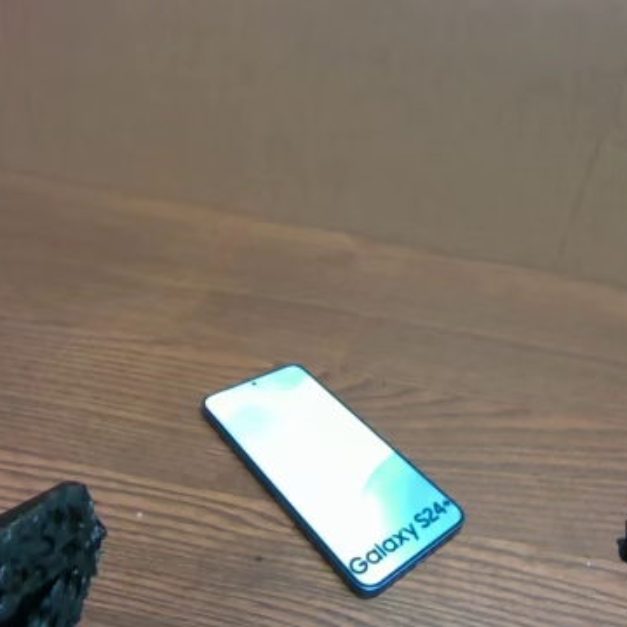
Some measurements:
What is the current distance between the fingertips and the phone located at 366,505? 213 mm
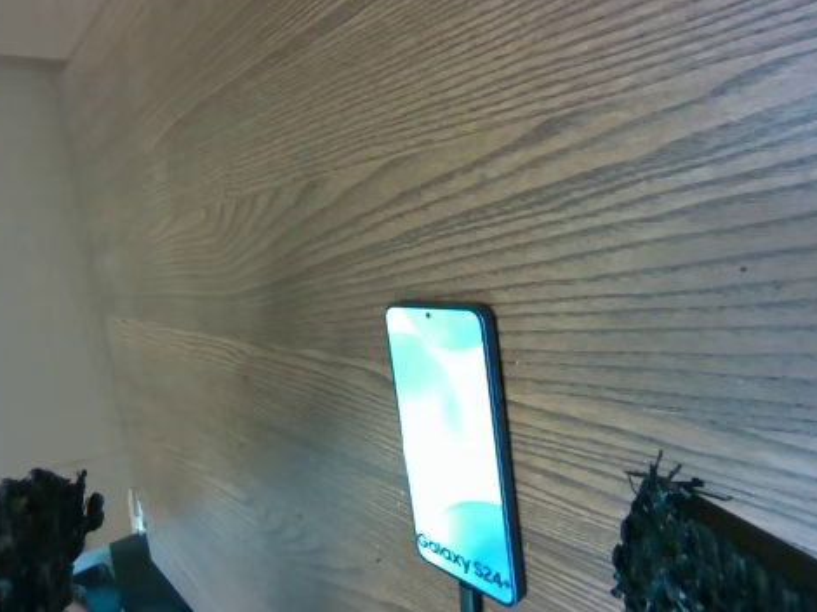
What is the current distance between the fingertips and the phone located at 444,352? 203 mm
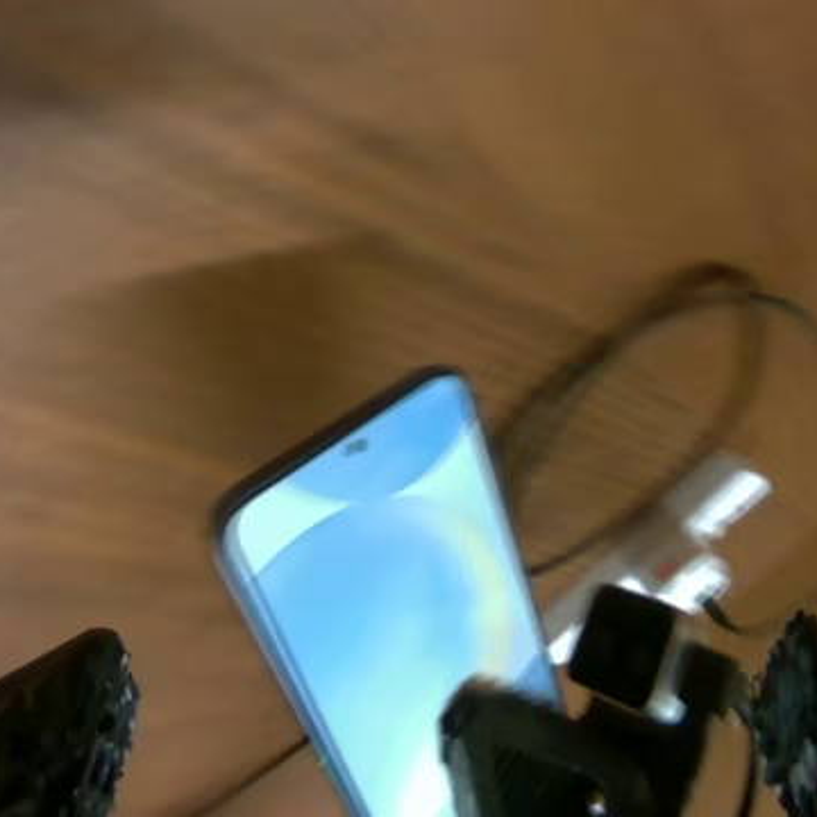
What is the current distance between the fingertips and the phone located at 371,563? 86 mm
